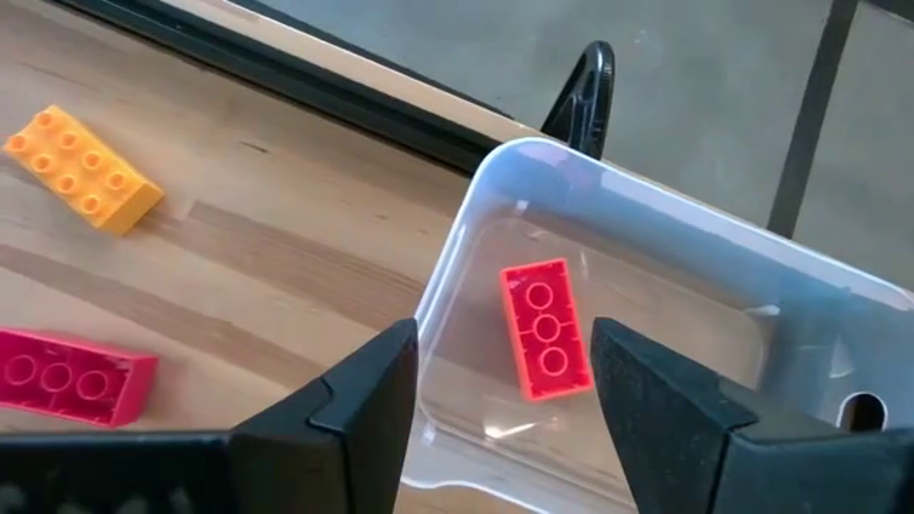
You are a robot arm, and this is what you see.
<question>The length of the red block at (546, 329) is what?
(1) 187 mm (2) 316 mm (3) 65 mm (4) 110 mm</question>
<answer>3</answer>
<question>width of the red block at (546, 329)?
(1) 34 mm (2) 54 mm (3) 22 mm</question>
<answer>1</answer>
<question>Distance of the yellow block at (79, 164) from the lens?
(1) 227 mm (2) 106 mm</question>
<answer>1</answer>
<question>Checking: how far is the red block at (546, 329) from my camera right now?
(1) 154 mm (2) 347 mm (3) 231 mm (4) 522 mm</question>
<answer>3</answer>
